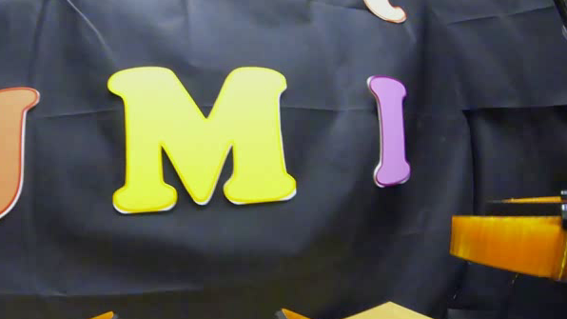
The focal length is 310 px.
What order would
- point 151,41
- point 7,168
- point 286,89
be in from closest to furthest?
point 7,168, point 151,41, point 286,89

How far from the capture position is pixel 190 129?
51.4 centimetres

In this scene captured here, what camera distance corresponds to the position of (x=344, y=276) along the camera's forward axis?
68.8cm

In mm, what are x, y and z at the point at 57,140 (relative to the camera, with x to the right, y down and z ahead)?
(-370, -48, 406)

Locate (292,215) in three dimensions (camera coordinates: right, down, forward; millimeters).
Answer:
(21, 130, 622)

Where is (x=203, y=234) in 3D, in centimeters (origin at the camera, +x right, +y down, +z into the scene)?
(-14.3, 15.5, 52.2)

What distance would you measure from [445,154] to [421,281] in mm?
437

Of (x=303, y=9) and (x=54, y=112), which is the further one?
(x=303, y=9)

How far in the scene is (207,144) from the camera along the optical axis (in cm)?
53.0

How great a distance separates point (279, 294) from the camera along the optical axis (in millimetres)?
598

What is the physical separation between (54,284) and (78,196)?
190mm

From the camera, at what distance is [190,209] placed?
51.6 centimetres

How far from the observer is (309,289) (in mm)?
637

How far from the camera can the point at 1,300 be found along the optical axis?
312 millimetres

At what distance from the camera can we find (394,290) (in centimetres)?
77.1

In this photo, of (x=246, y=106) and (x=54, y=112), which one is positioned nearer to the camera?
(x=54, y=112)

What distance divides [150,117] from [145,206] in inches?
6.90

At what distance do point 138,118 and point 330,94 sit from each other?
0.423 meters

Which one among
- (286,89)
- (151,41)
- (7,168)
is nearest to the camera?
(7,168)

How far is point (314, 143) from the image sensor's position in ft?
2.179

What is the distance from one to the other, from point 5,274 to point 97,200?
0.247 m

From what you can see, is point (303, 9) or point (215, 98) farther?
point (303, 9)

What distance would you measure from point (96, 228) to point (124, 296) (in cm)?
15.8
